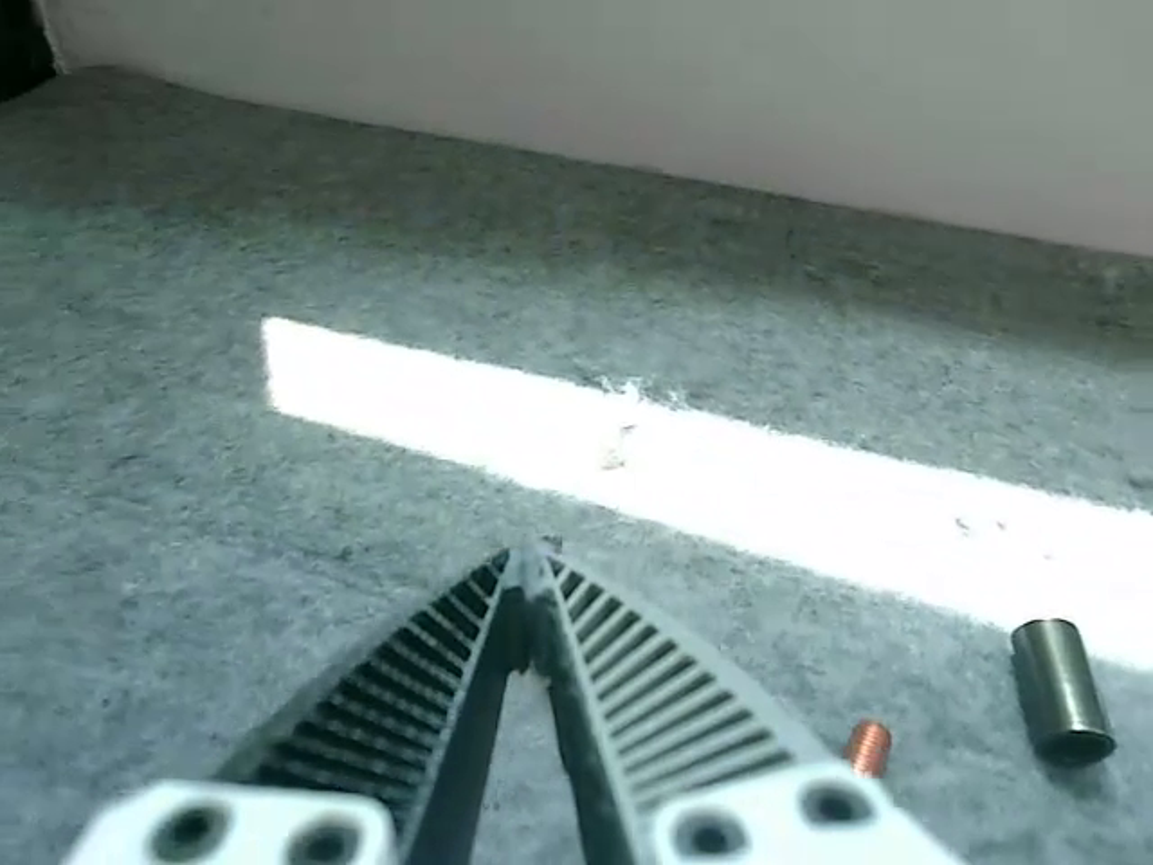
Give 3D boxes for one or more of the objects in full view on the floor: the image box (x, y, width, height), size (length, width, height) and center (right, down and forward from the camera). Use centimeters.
1. metal cylinder: [1011, 618, 104, 148]; [3.4, 1.9, 1.5]; [12.7, 7.0, 21.9] cm

